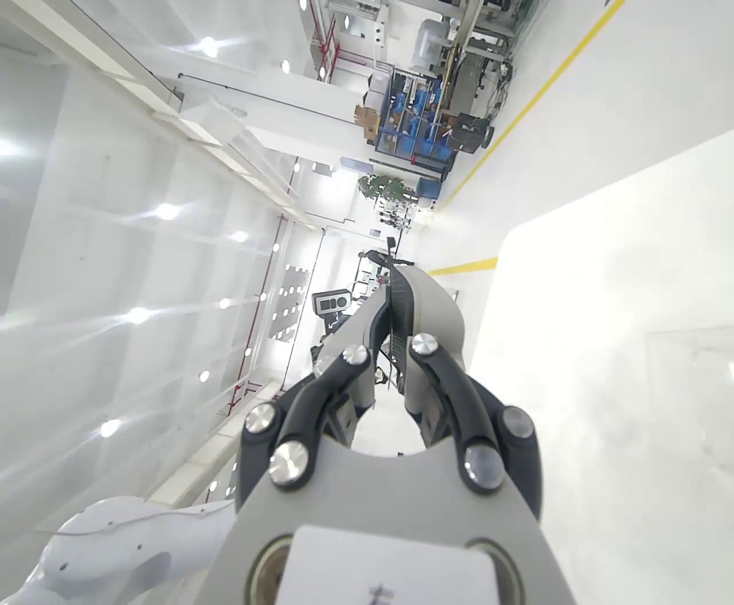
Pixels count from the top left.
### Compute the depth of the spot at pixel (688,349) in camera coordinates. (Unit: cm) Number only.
22

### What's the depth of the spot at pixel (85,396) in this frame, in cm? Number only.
343

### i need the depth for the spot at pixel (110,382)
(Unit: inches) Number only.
145

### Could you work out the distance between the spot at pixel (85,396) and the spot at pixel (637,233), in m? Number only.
5.62

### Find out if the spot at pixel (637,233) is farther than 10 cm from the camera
yes

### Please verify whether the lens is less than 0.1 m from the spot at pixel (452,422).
yes

